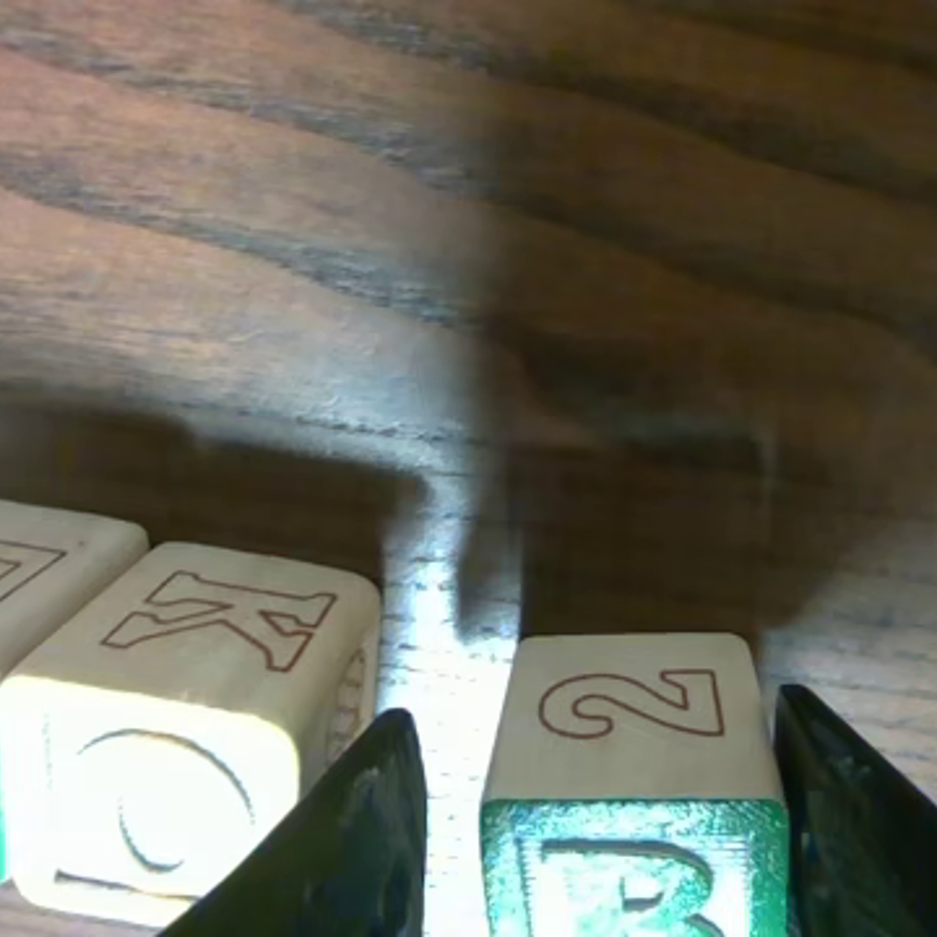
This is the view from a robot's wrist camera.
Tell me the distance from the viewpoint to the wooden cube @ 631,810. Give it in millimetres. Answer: roughly 79 mm
